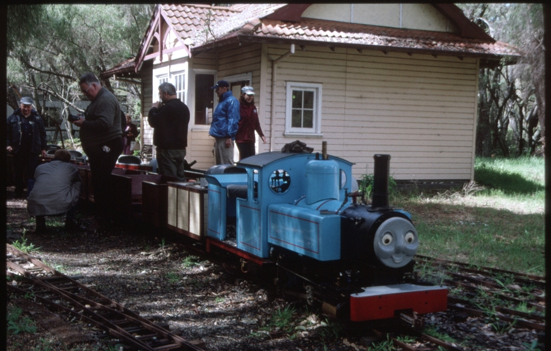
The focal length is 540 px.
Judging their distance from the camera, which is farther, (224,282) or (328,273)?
(224,282)

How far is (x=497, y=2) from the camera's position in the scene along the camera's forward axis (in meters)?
1.95

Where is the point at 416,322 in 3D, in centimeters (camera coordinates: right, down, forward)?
(111, 115, 422)

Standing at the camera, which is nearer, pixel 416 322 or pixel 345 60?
pixel 416 322

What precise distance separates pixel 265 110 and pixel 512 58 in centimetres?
702

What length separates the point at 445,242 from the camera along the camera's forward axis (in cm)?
796

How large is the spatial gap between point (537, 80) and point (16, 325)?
14.0 metres

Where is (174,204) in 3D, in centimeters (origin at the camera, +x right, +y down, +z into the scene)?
(-136, 39, 724)

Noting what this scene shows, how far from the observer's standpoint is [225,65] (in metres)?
14.0

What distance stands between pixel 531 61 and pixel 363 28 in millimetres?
5293

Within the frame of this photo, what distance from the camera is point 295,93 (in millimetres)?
12906

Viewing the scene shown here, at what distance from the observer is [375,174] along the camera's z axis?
4.31 meters

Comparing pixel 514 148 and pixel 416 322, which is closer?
pixel 416 322

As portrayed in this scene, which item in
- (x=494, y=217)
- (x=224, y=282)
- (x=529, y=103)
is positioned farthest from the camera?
(x=529, y=103)

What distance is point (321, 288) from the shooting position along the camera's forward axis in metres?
4.49

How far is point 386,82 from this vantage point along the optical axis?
13.8 meters

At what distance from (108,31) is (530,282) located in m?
21.3

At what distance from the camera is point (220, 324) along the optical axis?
15.7 feet

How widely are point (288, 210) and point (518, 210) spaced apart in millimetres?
8427

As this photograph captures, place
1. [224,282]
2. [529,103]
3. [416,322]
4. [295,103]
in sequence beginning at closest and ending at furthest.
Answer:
[416,322], [224,282], [295,103], [529,103]

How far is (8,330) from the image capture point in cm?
427

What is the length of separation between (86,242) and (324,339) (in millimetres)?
4939

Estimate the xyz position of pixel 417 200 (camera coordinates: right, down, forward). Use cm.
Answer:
(331, 58, 1249)
